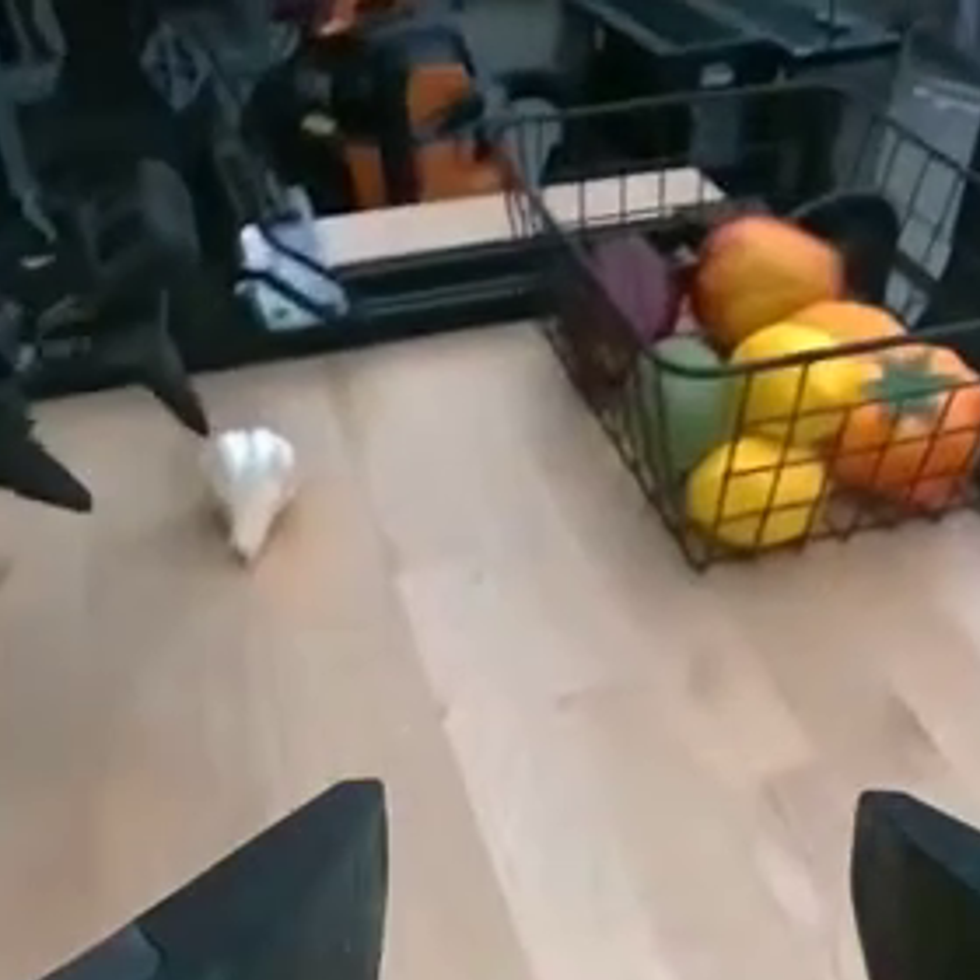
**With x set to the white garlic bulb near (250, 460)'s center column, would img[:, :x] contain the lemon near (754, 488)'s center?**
no

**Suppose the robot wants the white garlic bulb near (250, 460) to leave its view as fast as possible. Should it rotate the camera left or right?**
right

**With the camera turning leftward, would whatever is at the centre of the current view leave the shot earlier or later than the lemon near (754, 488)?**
later

